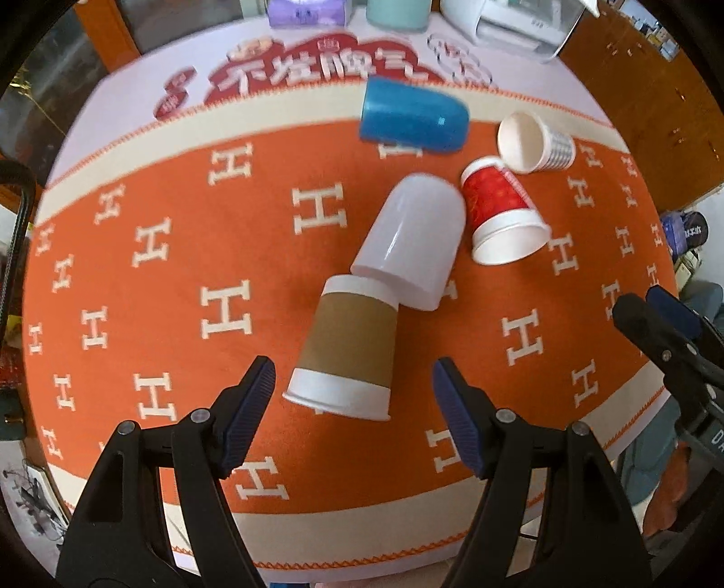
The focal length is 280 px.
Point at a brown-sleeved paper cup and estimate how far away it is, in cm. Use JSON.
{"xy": [343, 372], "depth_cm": 15.0}
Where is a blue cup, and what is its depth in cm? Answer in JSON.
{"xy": [406, 115], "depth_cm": 22.0}
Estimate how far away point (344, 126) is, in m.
0.271
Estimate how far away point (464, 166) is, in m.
0.269
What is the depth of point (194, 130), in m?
0.262
